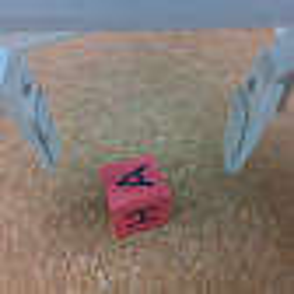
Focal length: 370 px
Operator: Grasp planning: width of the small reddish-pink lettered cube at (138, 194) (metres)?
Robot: Measured across, the small reddish-pink lettered cube at (138, 194) comes to 0.033 m.
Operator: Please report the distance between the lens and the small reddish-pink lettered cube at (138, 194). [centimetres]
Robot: The small reddish-pink lettered cube at (138, 194) lies at roughly 21.5 cm from the camera.
